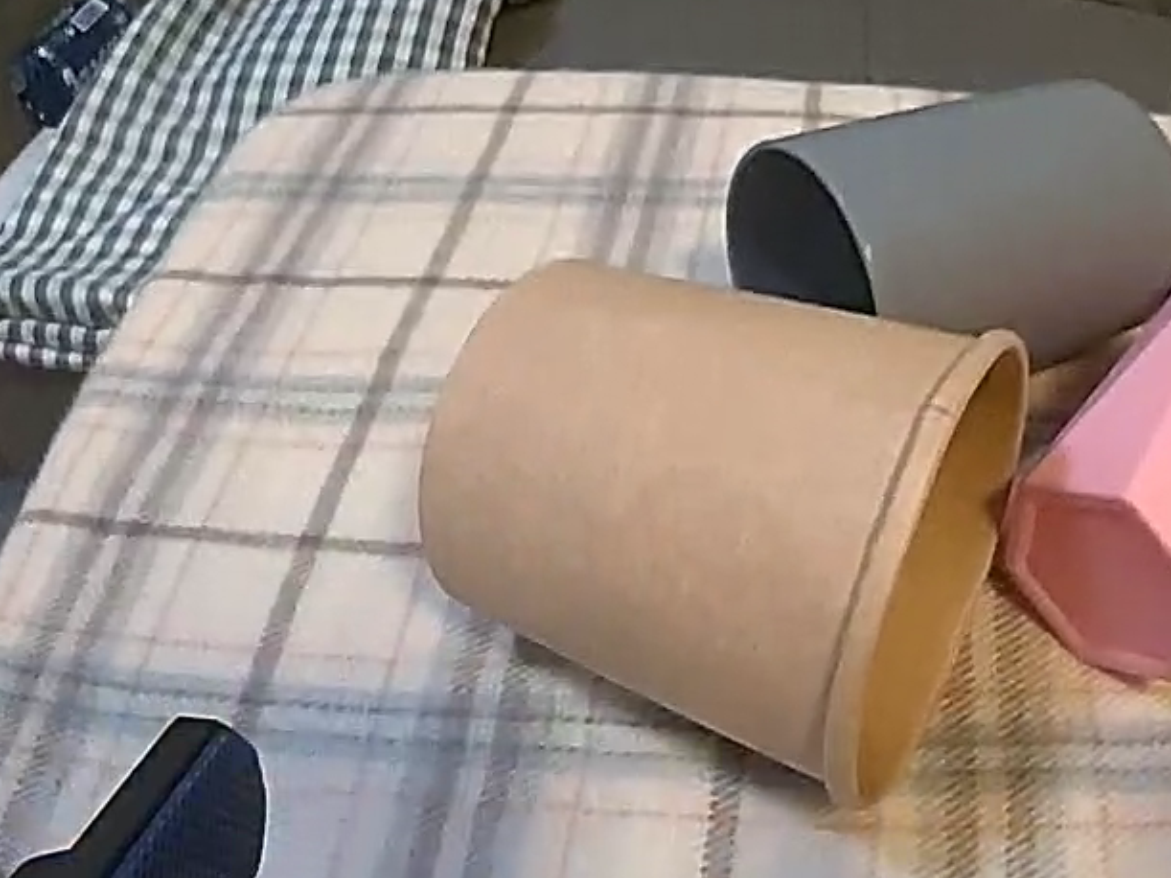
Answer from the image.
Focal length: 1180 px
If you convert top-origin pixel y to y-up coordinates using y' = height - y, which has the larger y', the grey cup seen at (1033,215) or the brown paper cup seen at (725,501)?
the grey cup

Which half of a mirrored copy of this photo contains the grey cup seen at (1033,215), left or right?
left

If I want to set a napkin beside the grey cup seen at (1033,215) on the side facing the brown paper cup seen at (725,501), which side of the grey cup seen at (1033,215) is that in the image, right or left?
left

